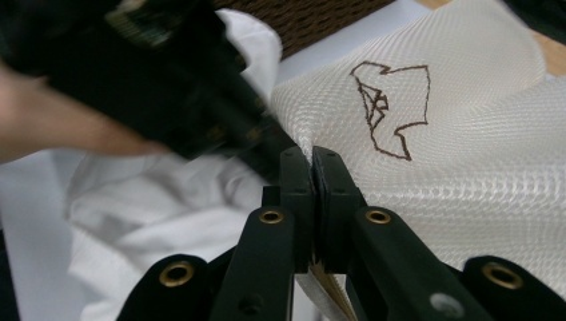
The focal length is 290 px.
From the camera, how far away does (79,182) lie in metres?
0.240

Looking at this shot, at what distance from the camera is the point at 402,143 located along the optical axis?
21.1 cm

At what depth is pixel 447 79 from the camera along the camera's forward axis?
9.22 inches

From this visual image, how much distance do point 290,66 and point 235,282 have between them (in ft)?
0.969

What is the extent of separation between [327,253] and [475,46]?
0.842ft

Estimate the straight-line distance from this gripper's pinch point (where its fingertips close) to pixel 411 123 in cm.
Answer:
14.4

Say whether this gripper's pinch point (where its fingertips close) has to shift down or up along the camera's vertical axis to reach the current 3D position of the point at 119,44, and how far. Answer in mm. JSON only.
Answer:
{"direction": "up", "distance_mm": 42}

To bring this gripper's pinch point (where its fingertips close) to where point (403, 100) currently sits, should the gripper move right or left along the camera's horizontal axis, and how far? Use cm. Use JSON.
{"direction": "right", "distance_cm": 8.3}

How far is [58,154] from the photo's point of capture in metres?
0.275

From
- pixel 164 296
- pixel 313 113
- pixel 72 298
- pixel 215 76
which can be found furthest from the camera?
pixel 72 298

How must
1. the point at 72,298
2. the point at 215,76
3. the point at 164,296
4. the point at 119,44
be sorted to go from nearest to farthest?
the point at 164,296 < the point at 119,44 < the point at 215,76 < the point at 72,298

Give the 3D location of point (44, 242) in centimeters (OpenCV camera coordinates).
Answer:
(-19.2, 6.7, 23.3)

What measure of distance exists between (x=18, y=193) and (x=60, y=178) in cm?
3.7

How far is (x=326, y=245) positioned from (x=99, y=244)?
8.04 inches

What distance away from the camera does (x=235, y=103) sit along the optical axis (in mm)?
128

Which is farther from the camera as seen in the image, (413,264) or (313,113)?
(313,113)

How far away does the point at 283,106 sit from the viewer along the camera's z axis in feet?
0.546

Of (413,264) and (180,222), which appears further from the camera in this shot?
(180,222)

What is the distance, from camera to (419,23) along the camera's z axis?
0.237 m

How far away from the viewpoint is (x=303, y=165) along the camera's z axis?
0.102m

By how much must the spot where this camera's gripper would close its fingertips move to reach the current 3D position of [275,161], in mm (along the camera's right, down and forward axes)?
(-12, -6, 23)

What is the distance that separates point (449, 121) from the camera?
0.230 metres

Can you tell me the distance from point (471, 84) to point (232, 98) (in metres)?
0.216

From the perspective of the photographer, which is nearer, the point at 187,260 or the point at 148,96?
the point at 187,260

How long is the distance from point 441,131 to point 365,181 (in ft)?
0.282

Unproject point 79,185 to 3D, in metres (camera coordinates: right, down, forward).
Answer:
(-0.169, 0.021, 0.239)

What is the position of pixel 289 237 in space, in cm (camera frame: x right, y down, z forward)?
(0.1, 1.7, 6.5)
